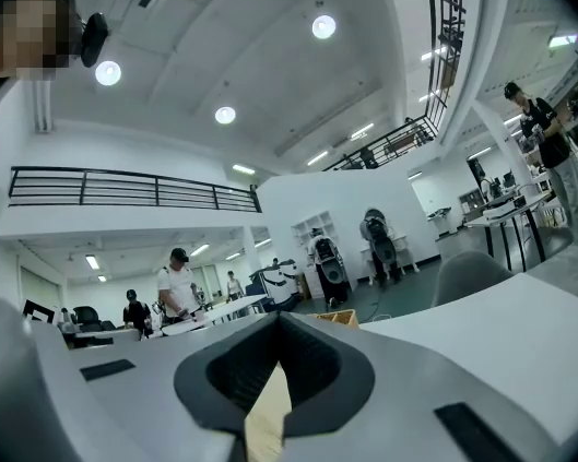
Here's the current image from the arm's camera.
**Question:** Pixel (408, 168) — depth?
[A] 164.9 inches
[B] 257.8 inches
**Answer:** [A]

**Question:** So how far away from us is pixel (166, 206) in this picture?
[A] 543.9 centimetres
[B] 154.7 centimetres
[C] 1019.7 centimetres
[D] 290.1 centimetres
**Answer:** [D]

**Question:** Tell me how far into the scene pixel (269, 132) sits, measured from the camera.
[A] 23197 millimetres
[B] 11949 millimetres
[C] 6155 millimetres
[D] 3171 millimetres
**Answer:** [C]

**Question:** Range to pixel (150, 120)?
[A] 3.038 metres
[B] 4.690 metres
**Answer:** [A]

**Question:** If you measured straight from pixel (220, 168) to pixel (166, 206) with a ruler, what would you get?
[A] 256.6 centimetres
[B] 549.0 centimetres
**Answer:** [A]

